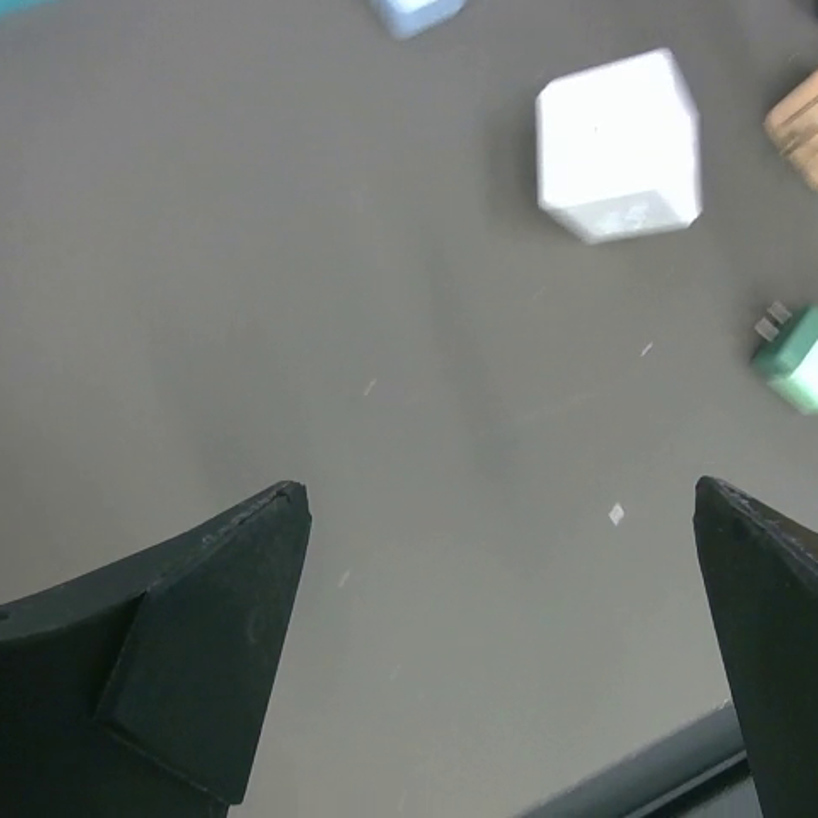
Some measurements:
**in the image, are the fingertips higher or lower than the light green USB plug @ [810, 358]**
Lower

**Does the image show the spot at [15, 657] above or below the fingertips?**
Below

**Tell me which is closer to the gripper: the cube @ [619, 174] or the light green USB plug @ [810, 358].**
The cube

